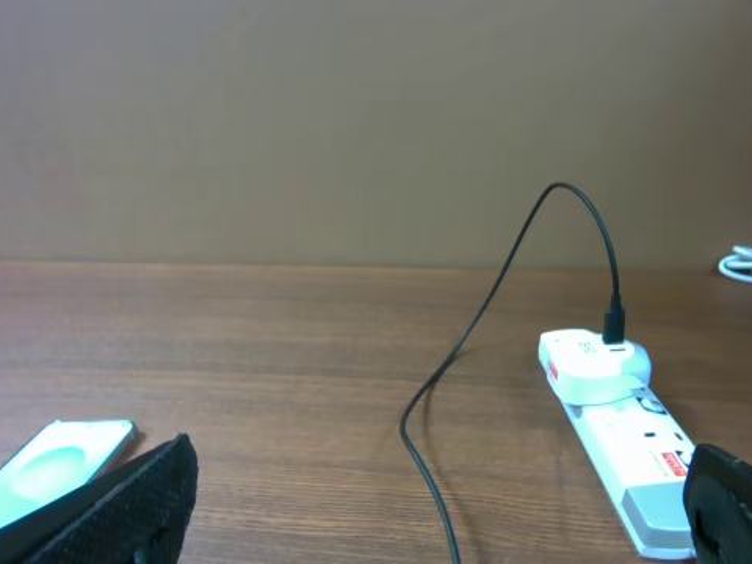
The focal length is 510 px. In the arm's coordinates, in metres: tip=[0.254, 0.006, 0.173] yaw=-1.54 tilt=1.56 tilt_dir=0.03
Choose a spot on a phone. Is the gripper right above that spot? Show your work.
Phone: at (61, 459)
Spot straight below the gripper: below the image
Offset right in the image ≈ -0.257 m
Offset up in the image ≈ 0.180 m
Image right, in the arm's axes = (cos(yaw), sin(yaw)) = (cos(-1.54), sin(-1.54)) = (0.031, -1.000)
Image up, in the arm's axes = (-sin(yaw), cos(yaw)) = (1.000, 0.031)
Move = offset right × image right + offset up × image up = -0.257 × (0.031, -1.000) + 0.180 × (1.000, 0.031) = (0.172, 0.263) m
Target = tip + move = (0.254, 0.006) + (0.172, 0.263) = (0.426, 0.269) m
Distance to move = √(0.172² + 0.263²) = 0.314 m
Lined up (within 0.02 m)? 0.314 ≥ 0.02, so no
